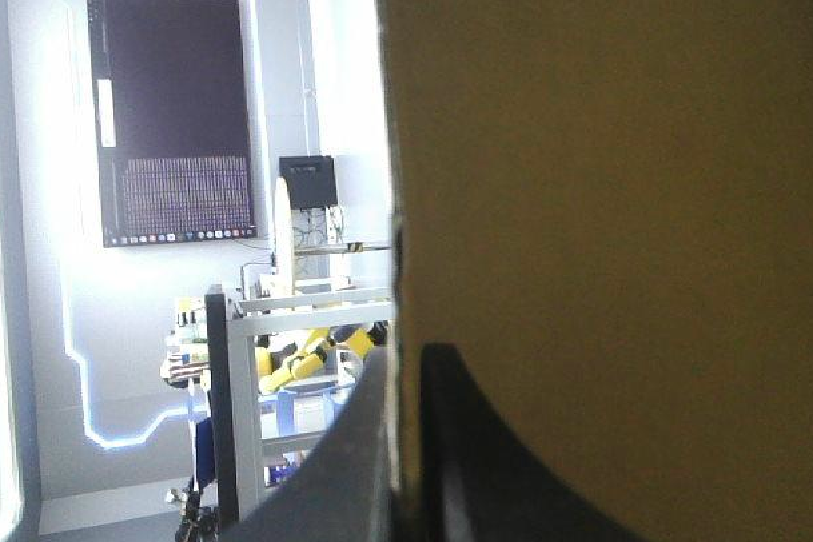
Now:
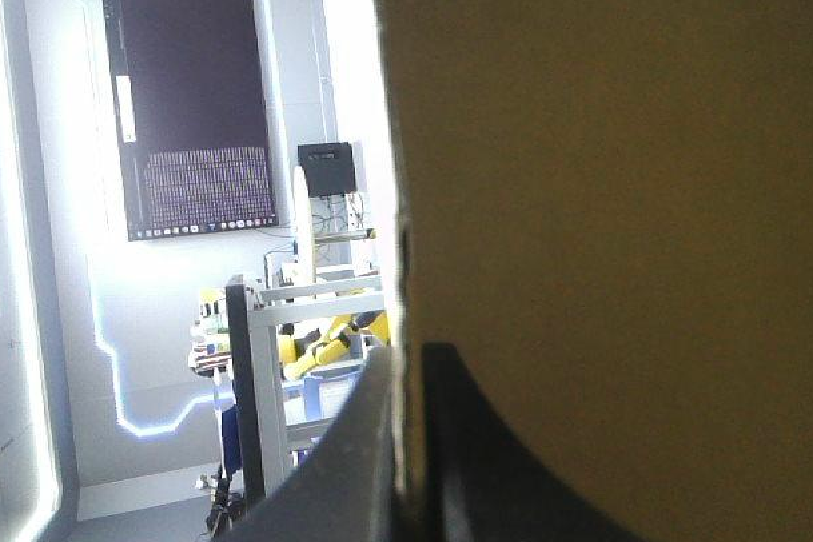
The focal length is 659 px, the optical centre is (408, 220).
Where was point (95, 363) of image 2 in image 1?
[64, 372]
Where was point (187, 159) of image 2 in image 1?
[166, 167]
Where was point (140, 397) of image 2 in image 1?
[109, 408]
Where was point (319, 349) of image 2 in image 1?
[295, 362]
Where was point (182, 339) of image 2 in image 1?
[154, 350]
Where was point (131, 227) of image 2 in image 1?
[107, 234]
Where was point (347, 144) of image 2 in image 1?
[330, 158]
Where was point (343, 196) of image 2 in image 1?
[324, 210]
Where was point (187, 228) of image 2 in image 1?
[164, 237]
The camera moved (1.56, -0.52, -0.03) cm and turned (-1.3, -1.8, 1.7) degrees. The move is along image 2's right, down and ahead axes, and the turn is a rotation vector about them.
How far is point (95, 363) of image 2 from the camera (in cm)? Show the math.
In image 1: (64, 372)
Lens distortion: small
With the camera's turn undone = (64, 372) rotated by (1.3, 1.8, -1.7) degrees = (96, 364)
Shift in x = 96 - 95 = 1 px, too small to triangulate
Estimated depth ≈ 624.6 cm
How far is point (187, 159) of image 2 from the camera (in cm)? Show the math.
In image 1: (166, 167)
Lens distortion: small
With the camera's turn undone = (166, 167) rotated by (1.3, 1.8, -1.7) degrees = (187, 159)
Shift in x = 187 - 187 = 0 px, too small to triangulate
Estimated depth ≈ 643.2 cm
